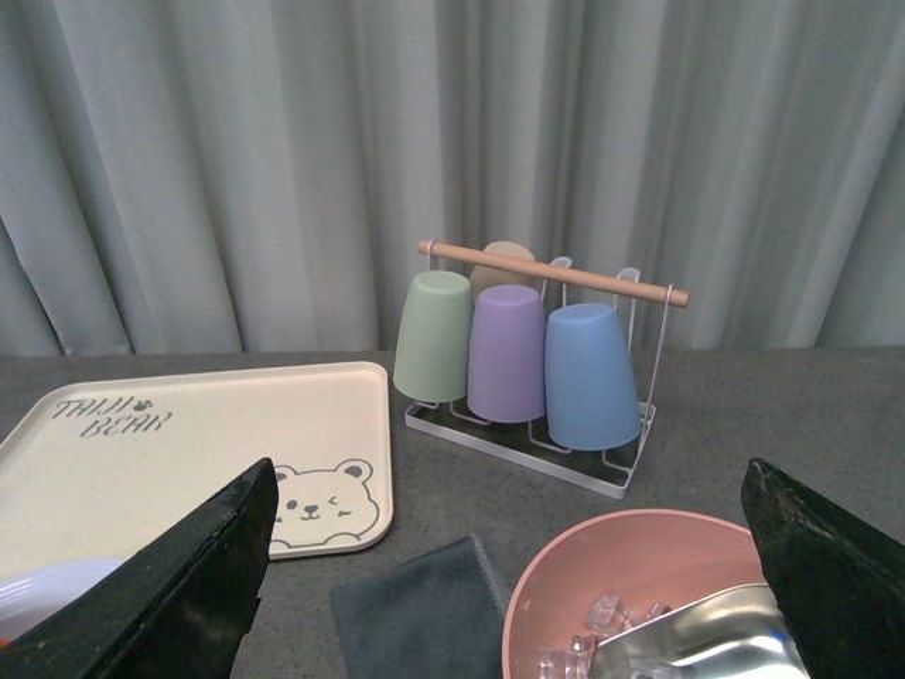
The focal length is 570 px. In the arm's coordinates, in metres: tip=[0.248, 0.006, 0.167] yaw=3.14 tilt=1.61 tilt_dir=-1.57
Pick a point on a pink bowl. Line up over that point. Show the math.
Pink bowl: at (651, 586)
Going straight down, the gripper lands: below the picture
Gap right in the picture ≈ 0.111 m
Gap up in the picture ≈ 0.167 m
Picture right, in the arm's axes = (cos(yaw), sin(yaw)) = (cos(3.14), sin(3.14)) = (-1.000, 0.002)
Picture up, in the arm's axes = (-sin(yaw), cos(yaw)) = (-0.002, -1.000)
Move = gap right · picture right + gap up · picture up = 0.111 · (-1.000, 0.002) + 0.167 · (-0.002, -1.000) = (-0.111, -0.167) m
Target = tip + move = (0.248, 0.006) + (-0.111, -0.167) = (0.137, -0.161) m
Length of the move = √((-0.111)² + (-0.167)²) = 0.201 m
Already lined up (within 0.02 m)? 0.201 ≥ 0.02, so no
